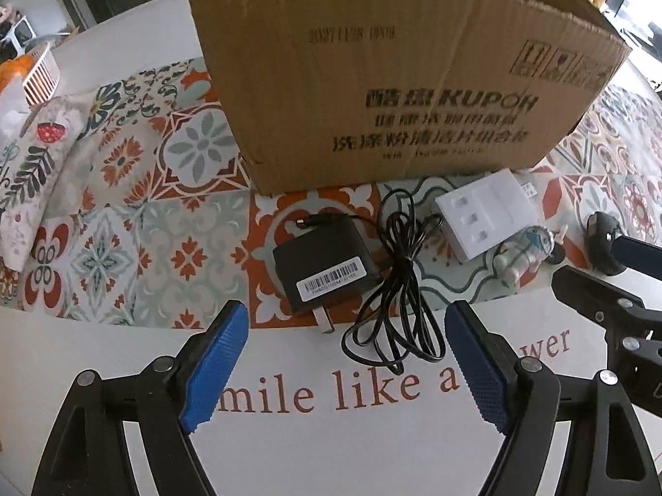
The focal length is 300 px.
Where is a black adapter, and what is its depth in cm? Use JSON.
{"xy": [324, 267], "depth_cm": 16.3}
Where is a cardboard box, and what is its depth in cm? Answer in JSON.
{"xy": [364, 51], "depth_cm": 10.6}
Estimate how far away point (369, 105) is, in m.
0.138
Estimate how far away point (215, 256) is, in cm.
19.3
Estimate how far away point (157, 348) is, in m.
0.166
